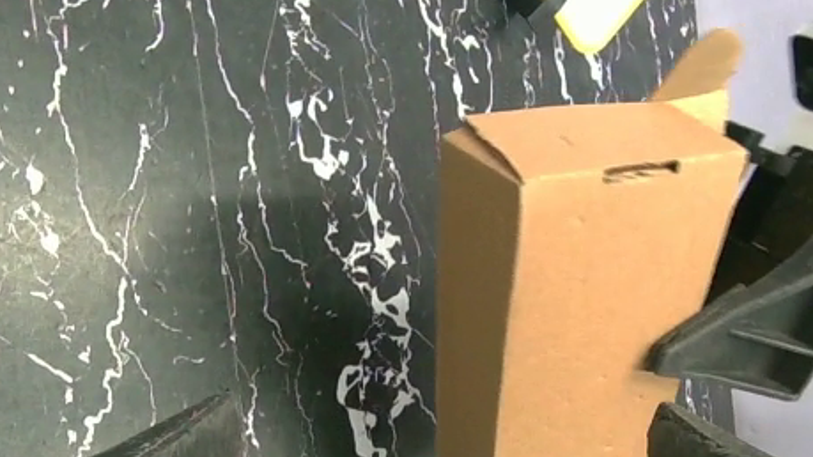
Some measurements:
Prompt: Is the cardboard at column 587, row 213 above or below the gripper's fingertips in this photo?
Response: Above.

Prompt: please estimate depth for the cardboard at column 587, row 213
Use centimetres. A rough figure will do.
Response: 23 cm.

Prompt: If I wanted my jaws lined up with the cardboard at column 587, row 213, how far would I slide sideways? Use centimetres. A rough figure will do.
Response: Right by 5 cm.

